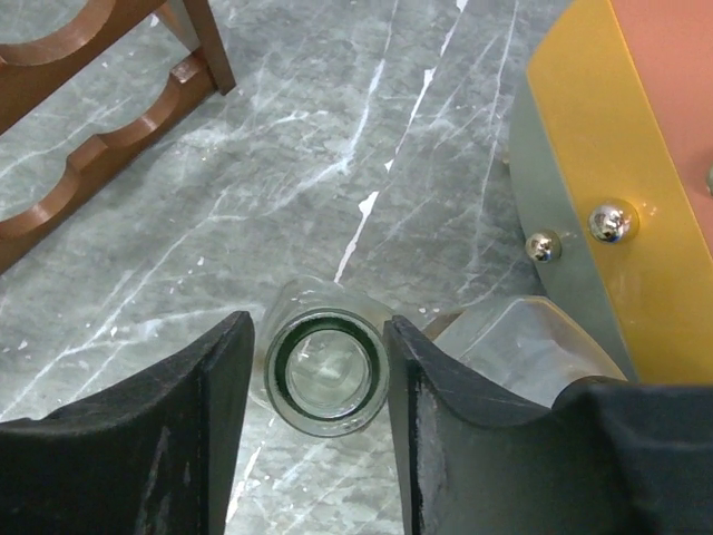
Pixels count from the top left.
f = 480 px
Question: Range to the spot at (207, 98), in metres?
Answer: 0.38 metres, roughly.

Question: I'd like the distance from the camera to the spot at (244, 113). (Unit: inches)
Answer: That's 15 inches.

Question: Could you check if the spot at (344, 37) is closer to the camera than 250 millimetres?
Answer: nope

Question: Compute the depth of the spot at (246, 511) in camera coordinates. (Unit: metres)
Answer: The camera is 0.35 metres from the spot at (246, 511).

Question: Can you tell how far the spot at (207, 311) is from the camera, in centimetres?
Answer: Approximately 36 centimetres.

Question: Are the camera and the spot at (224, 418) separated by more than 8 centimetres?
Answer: yep

